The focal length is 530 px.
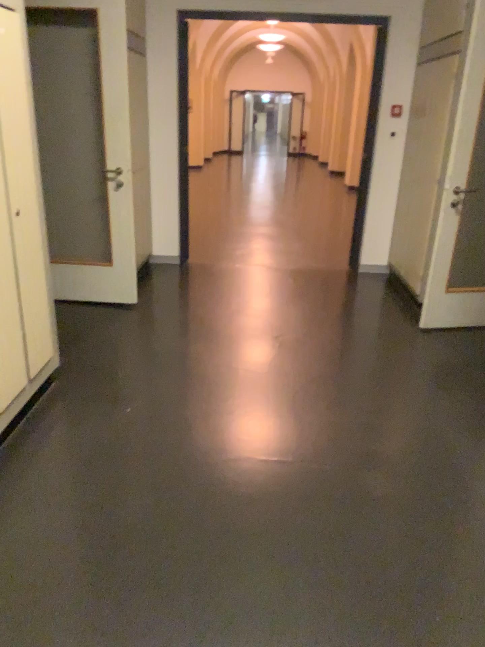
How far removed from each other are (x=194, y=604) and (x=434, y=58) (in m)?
4.02

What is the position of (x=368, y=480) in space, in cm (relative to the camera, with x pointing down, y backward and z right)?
(69, -223, 54)

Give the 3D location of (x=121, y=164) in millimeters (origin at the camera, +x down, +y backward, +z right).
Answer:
(-1081, -3760, -855)

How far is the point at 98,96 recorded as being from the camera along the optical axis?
3609mm

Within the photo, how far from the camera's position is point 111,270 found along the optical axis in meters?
4.00

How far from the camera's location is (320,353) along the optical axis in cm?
342

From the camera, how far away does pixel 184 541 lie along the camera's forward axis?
6.11 feet

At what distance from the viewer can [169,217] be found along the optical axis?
16.2 feet

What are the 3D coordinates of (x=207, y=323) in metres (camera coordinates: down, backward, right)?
(0.05, -3.81, -0.25)

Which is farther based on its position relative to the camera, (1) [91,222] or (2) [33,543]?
(1) [91,222]

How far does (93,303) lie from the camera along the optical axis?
4.07m

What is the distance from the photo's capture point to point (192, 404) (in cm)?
277

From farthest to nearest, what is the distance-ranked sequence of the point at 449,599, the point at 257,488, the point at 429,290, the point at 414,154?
the point at 414,154
the point at 429,290
the point at 257,488
the point at 449,599

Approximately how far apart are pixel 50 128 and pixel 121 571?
10.3ft

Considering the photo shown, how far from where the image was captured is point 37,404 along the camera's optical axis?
268 cm

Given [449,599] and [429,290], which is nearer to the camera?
[449,599]

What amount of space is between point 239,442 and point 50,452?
84 cm

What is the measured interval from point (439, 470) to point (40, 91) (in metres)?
3.48

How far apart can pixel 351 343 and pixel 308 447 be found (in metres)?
1.29

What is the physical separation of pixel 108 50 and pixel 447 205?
245 centimetres

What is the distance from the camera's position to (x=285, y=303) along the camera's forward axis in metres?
4.26

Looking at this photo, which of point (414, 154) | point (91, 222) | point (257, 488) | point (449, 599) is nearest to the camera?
point (449, 599)

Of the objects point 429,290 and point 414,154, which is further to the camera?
point 414,154
